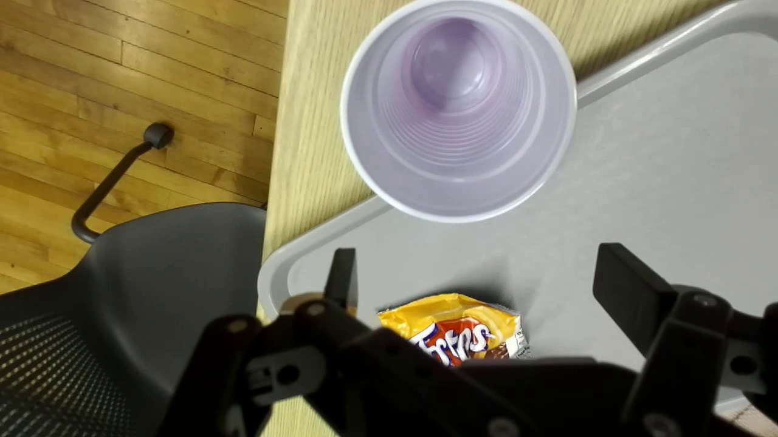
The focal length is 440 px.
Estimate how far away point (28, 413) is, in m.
0.65
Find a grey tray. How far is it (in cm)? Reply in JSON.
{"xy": [638, 170], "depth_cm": 29.3}
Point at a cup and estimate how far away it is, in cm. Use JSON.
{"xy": [456, 152], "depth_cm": 24.1}
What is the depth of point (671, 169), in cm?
29.0
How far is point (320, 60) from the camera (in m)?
0.29
